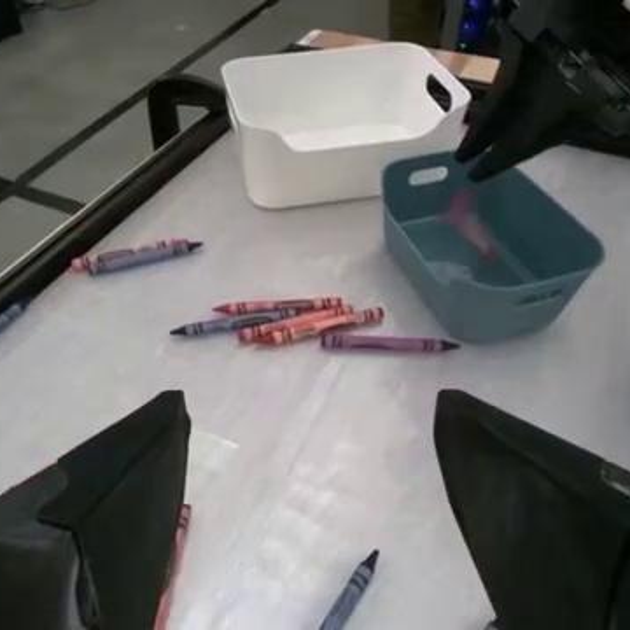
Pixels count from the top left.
the small blue-grey bin at <539, 265> offset left or right of the fingertips (centimeters) ... right: 19.4
lateral correction for the pink crayon at <466, 221> ... right
fingertip approach distance the pink crayon at <466, 221> (centimeters) ... 37.8
the small blue-grey bin at <539, 265> forward separation from fingertips along the gripper's axis (centimeters) ... 30.7
